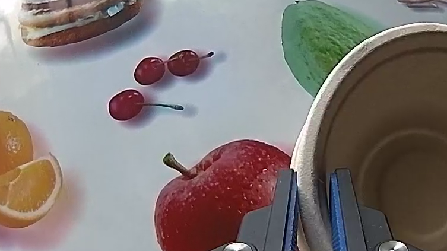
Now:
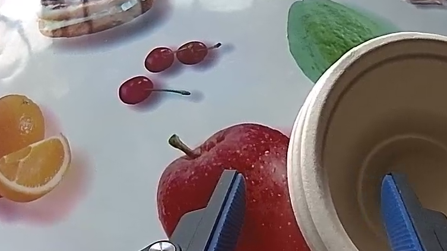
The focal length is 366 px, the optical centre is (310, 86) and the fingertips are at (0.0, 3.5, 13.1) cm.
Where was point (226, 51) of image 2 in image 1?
[219, 60]
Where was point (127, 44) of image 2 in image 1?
[115, 54]
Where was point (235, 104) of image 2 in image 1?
[230, 119]
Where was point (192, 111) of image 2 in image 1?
[185, 128]
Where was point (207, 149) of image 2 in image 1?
[203, 169]
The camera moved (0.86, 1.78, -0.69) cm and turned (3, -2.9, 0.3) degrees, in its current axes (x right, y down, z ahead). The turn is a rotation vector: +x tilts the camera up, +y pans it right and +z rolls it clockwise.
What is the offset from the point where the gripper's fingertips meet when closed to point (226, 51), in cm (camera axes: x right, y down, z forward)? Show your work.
Same point in image 1: (219, 60)
Lens distortion: small
Without the rotation = (219, 60) rotated by (-3, 2.9, -0.3) degrees = (239, 80)
Disparity in y = 80 - 51 = 29 px
Pixels from centre = 80 - 86 = -6 px
Depth = (focal length × move down - pixels from centre × move ahead) / disparity = (366 × 1.78 - (-6) × (-0.69)) / 29 = (651.48 - 4.14) / 29 = 647.34 / 29 = 22.3 cm
Right of the camera = (x - centre x) × depth / focal length = (226 - 310) × 22.3 / 366 = -5.1 cm
Down from the camera = (y - centre y) × depth / focal length = (51 - 86) × 22.3 / 366 = -2.1 cm
From the fingertips = (right, down, depth) - fingertips = (-5.1, -2.1, 22.3) - (0.0, 3.5, 13.1) = (-5.1, -5.6, 9.2) cm
Would closing now pinch that exact spot? no
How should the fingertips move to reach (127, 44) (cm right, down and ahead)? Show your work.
Same point in image 1: (115, 54)
Lens distortion: significant, but it mostly cancels in the depth
Without the rotation = (115, 54) rotated by (-3, 2.9, -0.3) degrees = (139, 75)
Disparity in y = 75 - 44 = 31 px
Pixels from centre = 75 - 86 = -11 px
Depth = (focal length × move down - pixels from centre × move ahead) / disparity = (366 × 1.78 - (-11) × (-0.69)) / 31 = (651.48 - 7.59) / 31 = 643.89 / 31 = 20.8 cm
Right of the camera ≈ -11.5 cm
Down from the camera ≈ -2.6 cm
From the fingertips = (right, down, depth) - fingertips = (-11.5, -2.6, 20.8) - (0.0, 3.5, 13.1) = (-11.5, -6.1, 7.7) cm
Would closing now pinch that exact spot? no
